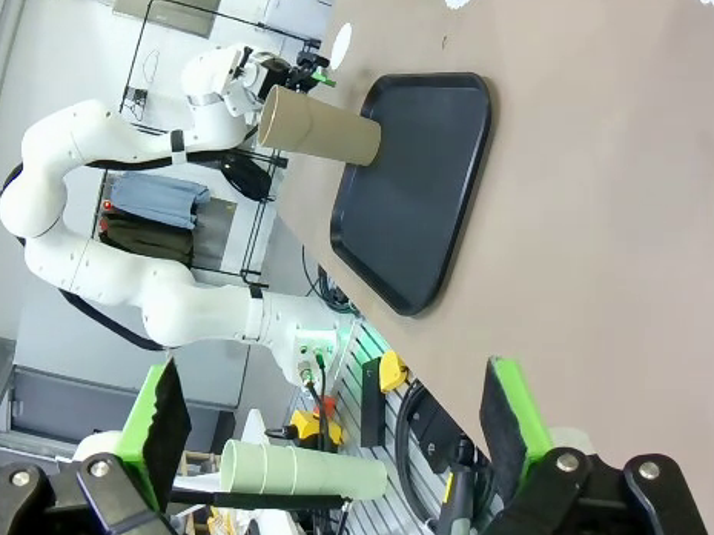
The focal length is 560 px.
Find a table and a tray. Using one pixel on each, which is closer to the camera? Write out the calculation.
Table: pixel (625, 189), depth ≈ 34.6 cm
Tray: pixel (419, 183), depth ≈ 62.7 cm
Comparison: 34.6 < 62.7
Closer to the camera: table
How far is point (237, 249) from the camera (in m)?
4.611
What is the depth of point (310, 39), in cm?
425.3
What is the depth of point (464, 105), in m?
0.562
